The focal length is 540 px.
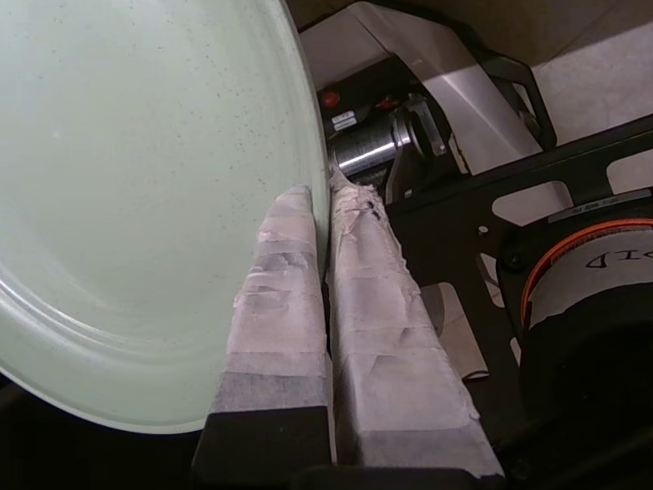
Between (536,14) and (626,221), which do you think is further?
(536,14)

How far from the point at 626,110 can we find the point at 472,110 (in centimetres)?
33.3

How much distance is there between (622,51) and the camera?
0.958 m

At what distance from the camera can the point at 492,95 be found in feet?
2.861

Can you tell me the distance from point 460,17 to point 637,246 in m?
0.868

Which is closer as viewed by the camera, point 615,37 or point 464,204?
point 464,204

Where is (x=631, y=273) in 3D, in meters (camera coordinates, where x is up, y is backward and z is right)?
(-0.011, -0.216, 0.114)

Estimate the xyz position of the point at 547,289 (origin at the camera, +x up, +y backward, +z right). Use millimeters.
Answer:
(-19, -240, 93)

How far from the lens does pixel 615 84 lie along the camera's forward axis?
98.7 centimetres

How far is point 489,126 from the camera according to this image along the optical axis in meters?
0.873

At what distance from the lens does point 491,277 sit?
30.4cm

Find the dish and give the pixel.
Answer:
[59, 160]

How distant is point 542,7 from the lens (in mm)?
951

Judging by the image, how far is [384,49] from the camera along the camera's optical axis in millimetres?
859

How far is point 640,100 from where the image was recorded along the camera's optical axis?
990 millimetres

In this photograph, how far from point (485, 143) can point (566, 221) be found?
0.655 meters

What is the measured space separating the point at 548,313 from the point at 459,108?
69.6 cm

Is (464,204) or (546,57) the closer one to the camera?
(464,204)
